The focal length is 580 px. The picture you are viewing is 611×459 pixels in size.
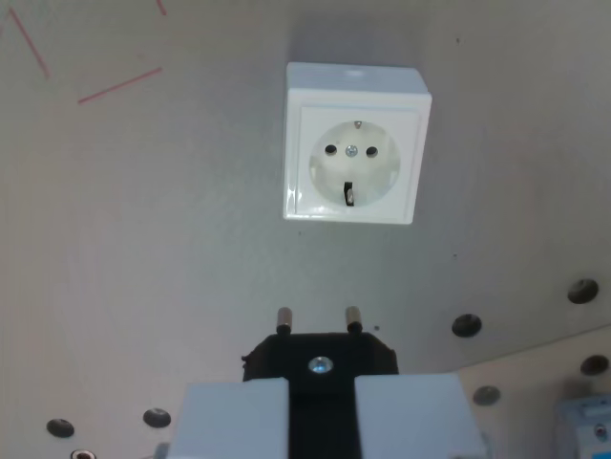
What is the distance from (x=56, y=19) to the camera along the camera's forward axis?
0.890 feet

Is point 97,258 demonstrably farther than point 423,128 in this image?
Yes

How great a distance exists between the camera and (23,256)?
1.082ft

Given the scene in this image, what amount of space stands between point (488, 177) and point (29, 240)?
25.5 centimetres

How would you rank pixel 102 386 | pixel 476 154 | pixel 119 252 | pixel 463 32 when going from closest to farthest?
pixel 463 32 → pixel 476 154 → pixel 119 252 → pixel 102 386

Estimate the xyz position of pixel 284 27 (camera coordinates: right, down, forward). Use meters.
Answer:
(-0.012, -0.098, 0.274)

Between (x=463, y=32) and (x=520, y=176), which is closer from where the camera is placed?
(x=463, y=32)

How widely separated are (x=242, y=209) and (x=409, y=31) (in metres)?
0.125

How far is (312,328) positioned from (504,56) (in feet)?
0.613

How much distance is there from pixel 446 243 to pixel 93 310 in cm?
21.2

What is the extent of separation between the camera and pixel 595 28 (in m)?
0.277

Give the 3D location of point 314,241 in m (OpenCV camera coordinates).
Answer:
(0.003, 0.004, 0.328)

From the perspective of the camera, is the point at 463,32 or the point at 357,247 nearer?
the point at 463,32

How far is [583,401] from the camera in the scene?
1.250 ft

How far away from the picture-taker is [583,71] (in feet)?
0.938

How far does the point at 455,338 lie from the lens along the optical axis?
14.27 inches

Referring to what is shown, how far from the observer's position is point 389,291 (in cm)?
34.5

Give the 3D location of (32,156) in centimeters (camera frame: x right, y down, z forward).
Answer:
(-14.3, -4.0, 30.2)

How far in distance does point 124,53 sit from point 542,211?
234 mm

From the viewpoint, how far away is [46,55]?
0.915 feet

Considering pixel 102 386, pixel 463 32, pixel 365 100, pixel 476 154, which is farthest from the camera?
pixel 102 386

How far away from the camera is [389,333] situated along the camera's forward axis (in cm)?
36.0

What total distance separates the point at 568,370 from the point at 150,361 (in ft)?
0.883
